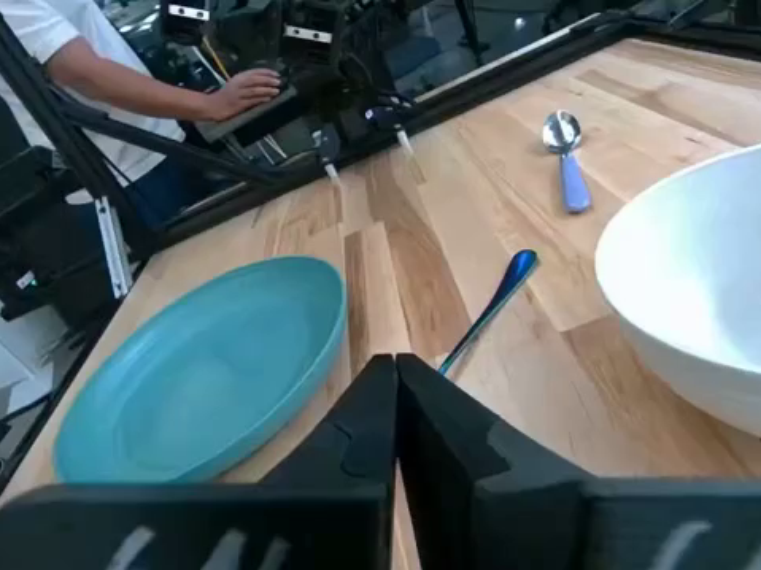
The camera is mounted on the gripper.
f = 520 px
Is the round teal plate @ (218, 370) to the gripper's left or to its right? Left, judging by the image.
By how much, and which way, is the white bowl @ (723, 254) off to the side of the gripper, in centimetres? Approximately 15.9cm right.
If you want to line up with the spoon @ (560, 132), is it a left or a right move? From what I can see, right.
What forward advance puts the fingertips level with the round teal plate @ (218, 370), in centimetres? Close to 27.1cm.
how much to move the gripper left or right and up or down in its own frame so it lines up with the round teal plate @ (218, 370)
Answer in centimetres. Move the gripper 11.7cm left and 15.4cm down.
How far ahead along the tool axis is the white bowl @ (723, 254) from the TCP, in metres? 0.128m more.
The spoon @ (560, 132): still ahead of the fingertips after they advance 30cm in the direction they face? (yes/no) Yes
